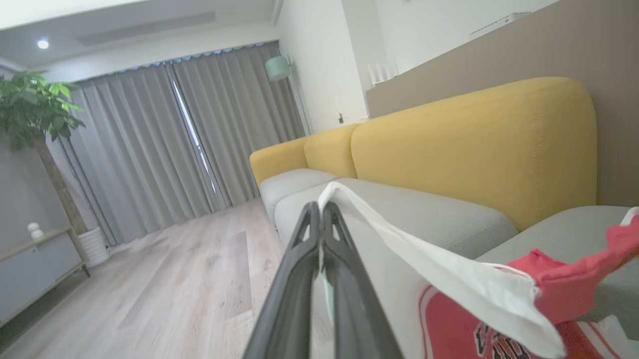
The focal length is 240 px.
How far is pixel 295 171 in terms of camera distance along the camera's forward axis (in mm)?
2485

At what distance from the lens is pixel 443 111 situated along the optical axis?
34.88 inches

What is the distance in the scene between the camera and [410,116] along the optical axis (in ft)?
3.529

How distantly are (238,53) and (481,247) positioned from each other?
3649mm

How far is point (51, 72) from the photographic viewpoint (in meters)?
2.634

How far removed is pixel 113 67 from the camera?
281.9 centimetres

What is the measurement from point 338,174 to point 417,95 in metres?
0.810

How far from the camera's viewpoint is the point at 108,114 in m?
2.902

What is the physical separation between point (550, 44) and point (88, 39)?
394.4 centimetres

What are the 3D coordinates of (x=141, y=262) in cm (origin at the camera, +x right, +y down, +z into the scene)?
(-160.7, 65.9, 214.9)

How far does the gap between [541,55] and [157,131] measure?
12.070ft

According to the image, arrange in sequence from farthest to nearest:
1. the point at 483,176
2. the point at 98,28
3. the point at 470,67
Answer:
the point at 98,28
the point at 470,67
the point at 483,176

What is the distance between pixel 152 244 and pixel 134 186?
948 mm

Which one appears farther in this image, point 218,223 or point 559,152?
point 218,223

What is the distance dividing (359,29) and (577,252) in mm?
1880

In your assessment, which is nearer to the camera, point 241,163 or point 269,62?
point 269,62

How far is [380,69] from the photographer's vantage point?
5.829ft

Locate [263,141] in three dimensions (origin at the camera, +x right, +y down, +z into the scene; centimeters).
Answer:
(-80.1, -69.6, 349.6)

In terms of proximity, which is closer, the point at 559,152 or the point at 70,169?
the point at 559,152

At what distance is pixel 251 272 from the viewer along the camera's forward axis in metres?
1.451

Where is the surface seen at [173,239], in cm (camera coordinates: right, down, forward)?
(-157.7, 53.7, 261.6)

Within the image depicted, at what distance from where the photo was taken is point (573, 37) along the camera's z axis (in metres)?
0.671

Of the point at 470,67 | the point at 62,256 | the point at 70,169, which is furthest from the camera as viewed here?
the point at 70,169
